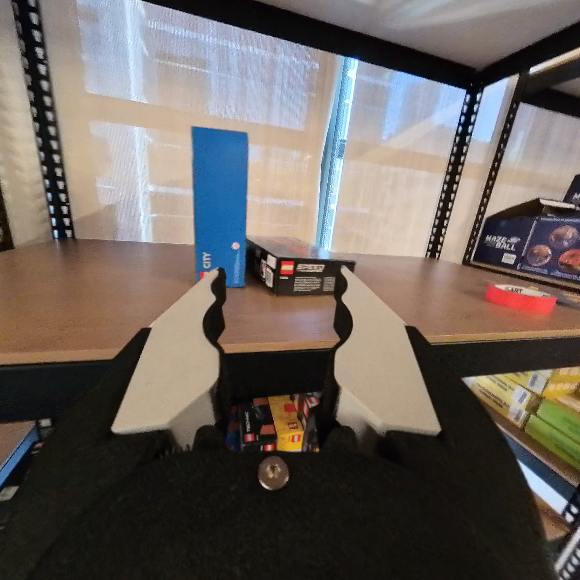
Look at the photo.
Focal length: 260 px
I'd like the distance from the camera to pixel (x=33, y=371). about 0.200 m
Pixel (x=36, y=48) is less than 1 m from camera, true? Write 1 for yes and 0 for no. 1
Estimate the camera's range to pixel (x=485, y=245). about 1.010 m
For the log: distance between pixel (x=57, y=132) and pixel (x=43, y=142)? about 0.039 m
